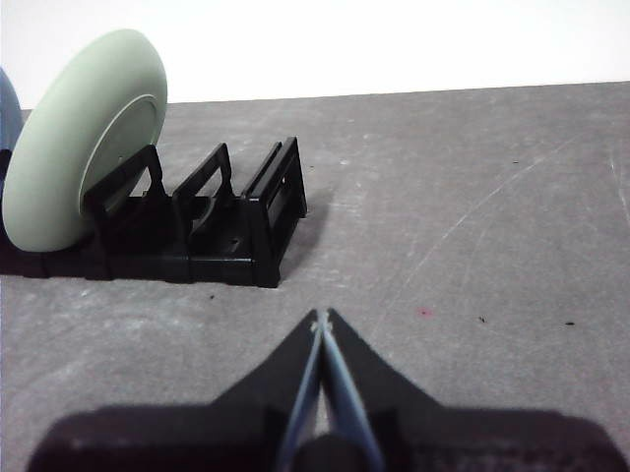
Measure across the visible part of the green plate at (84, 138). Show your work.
True size ≈ 17.7 cm
Edge pixels: (9, 237), (154, 48)
Size in the image = √((154 − 9)² + (237 − 48)²) = 238 px
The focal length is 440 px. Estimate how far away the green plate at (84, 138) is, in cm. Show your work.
Distance from the camera = focal length × true size ÷ size in the image = 440 × 17.7 ÷ 238 = 32.7 cm
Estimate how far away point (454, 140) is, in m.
0.551
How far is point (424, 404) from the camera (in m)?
0.079
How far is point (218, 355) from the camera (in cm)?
29.0
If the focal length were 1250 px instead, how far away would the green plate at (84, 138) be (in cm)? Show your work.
Distance from the camera = focal length × true size ÷ size in the image = 1250 × 17.7 ÷ 238 = 93.0 cm
